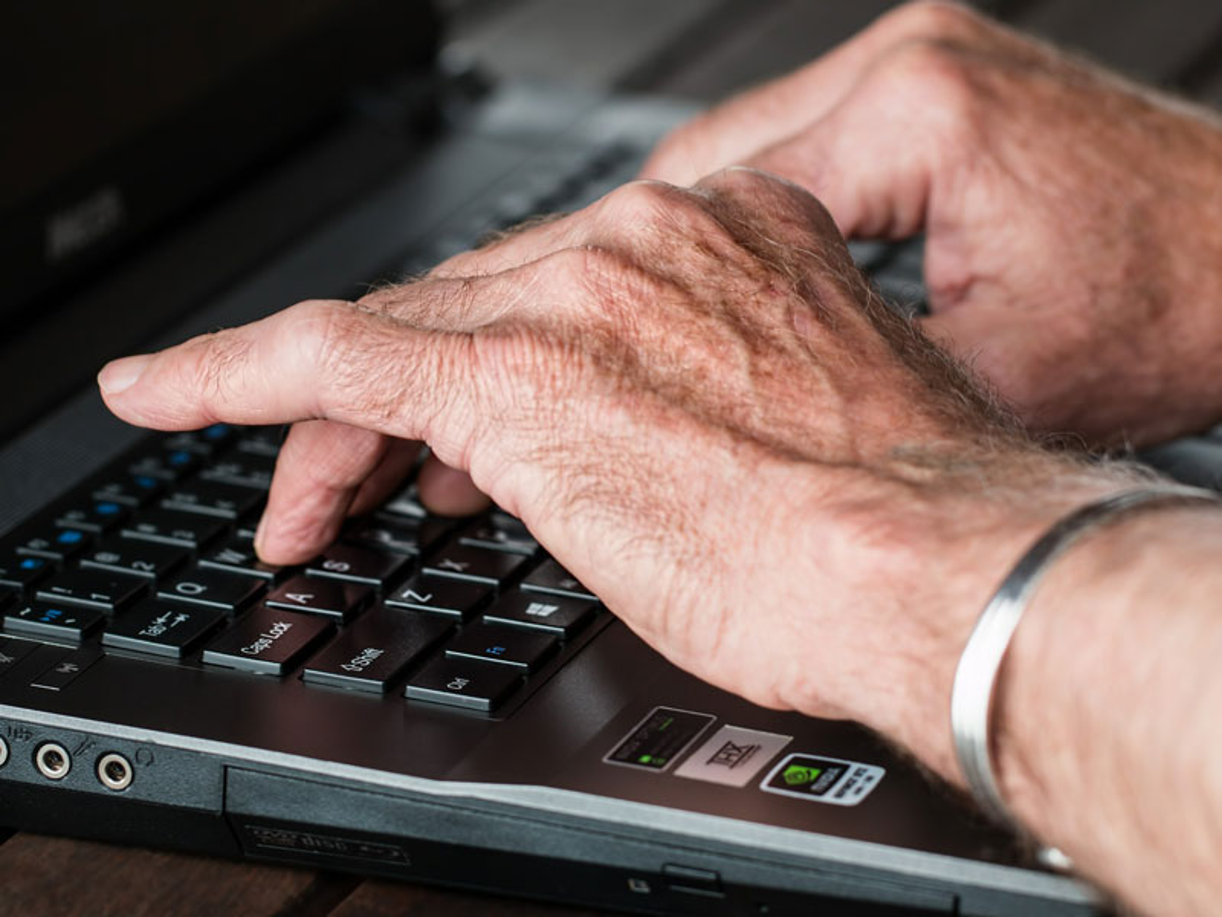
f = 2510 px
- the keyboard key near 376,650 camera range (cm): 45.8
